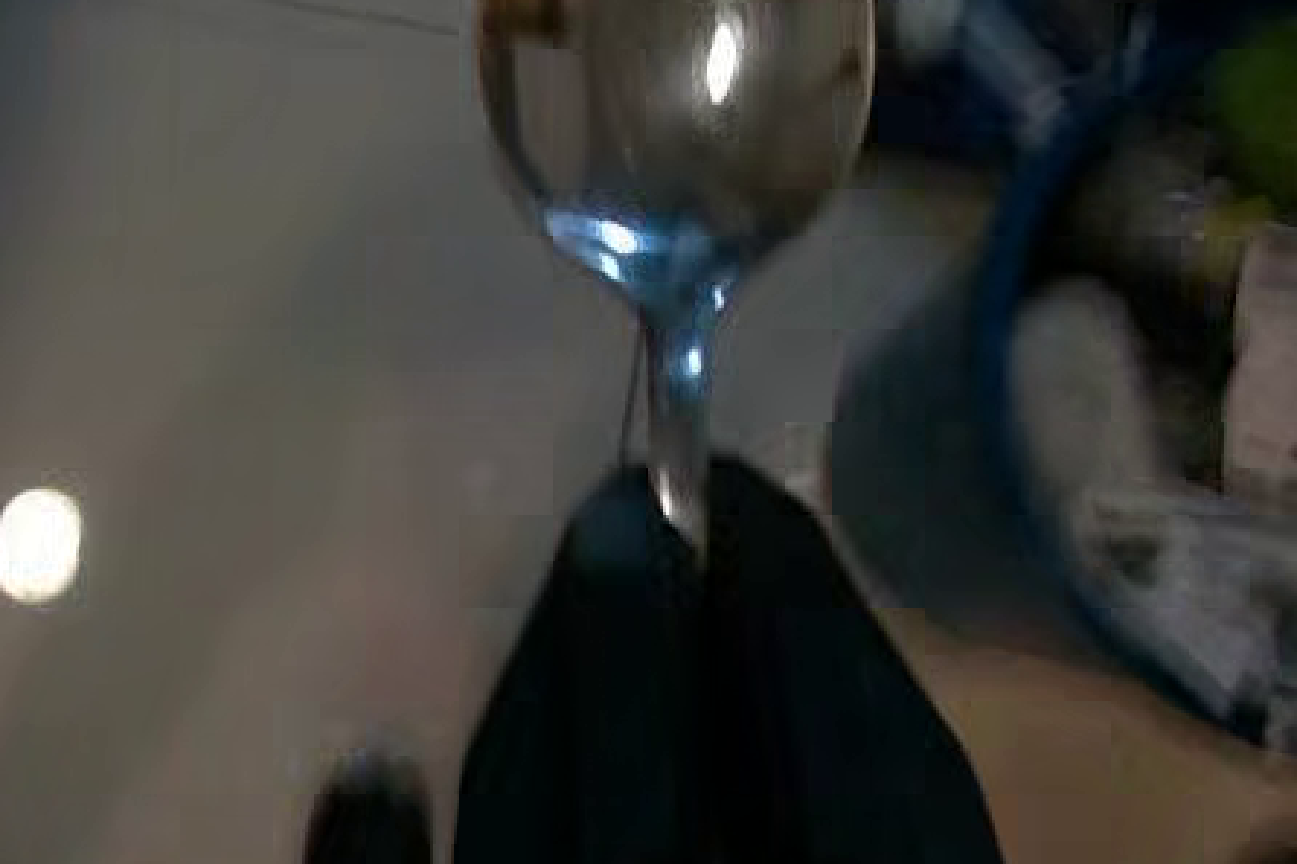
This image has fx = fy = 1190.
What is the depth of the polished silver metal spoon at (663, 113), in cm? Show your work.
Physical size ≈ 3.6 cm
Endpoints: (490, 113), (865, 113)
Size in the image = 865 - 490 = 375 px
Depth = focal length × physical size / size in the image = 1190 × 3.6 / 375 = 11.4 cm
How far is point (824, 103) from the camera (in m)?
0.112
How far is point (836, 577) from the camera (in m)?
0.084
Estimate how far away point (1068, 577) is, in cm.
45.3
